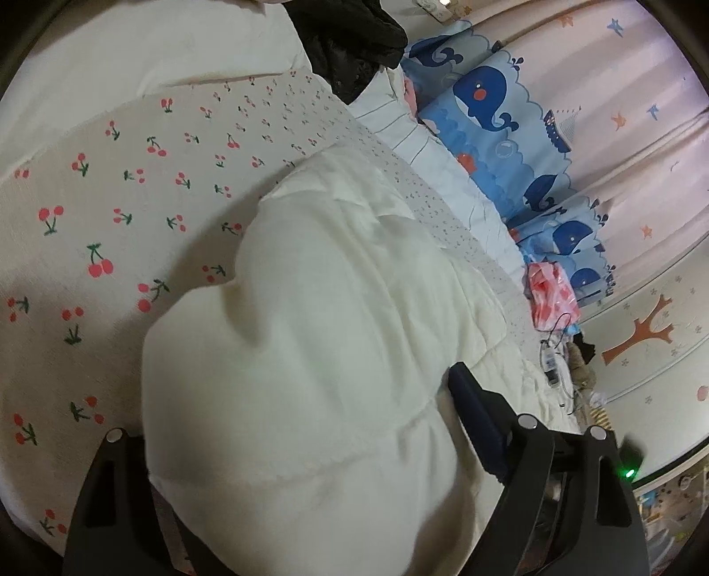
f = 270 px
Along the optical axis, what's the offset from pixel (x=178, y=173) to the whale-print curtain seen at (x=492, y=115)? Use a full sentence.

From the viewpoint, the whale-print curtain seen at (x=492, y=115) is farther than pixel (x=178, y=173) by approximately 642 mm.

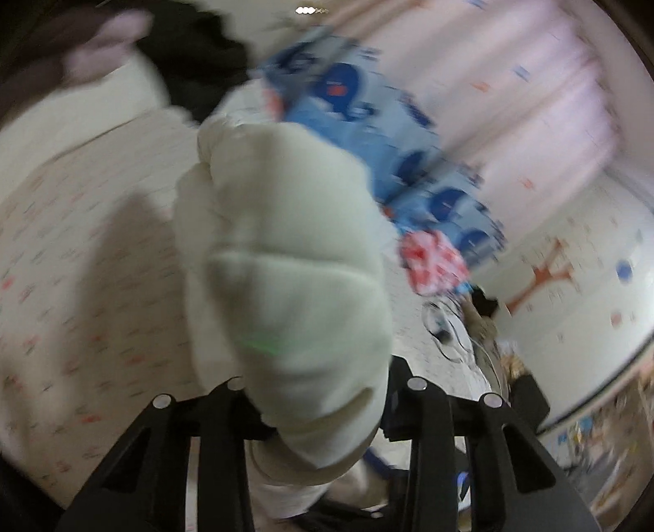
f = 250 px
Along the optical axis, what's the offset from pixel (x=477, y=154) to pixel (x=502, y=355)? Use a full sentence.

From the viewpoint, pixel (x=502, y=355) is farther than pixel (x=477, y=154) by approximately 299 mm.

